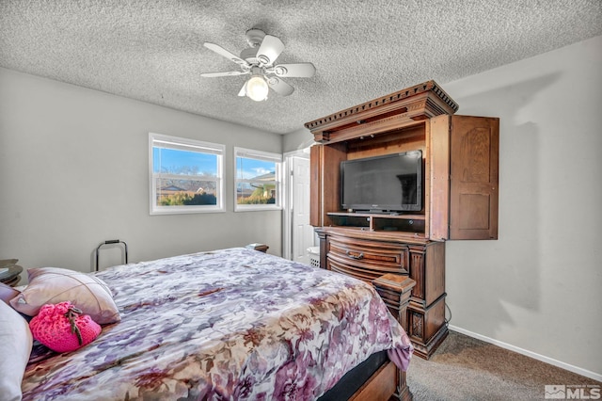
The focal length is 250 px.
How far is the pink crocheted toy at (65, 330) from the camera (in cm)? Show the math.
Opposite edges: (40, 307), (91, 342)
Actual size ≈ 21.9 cm
Size in pixels = √((91 − 40)² + (342 − 307)²) = 62 px
Depth = focal length × actual size ÷ size in pixels = 250 × 21.9 ÷ 62 = 88.3 cm
